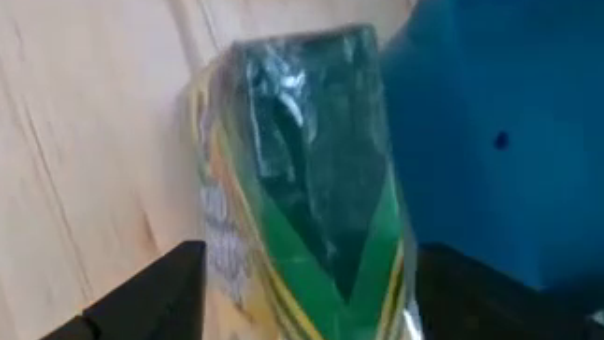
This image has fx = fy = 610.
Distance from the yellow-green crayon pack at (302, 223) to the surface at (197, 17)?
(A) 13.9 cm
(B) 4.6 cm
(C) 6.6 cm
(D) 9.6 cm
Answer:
(D) 9.6 cm
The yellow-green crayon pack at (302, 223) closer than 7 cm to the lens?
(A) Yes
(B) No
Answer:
(B) No
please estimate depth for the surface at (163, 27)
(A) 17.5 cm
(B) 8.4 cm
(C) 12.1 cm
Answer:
(A) 17.5 cm
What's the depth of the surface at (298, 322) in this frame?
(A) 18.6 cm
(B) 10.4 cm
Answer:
(B) 10.4 cm
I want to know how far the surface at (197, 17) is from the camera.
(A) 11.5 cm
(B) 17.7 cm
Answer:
(B) 17.7 cm
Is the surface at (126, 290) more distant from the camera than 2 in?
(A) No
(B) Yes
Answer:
(B) Yes
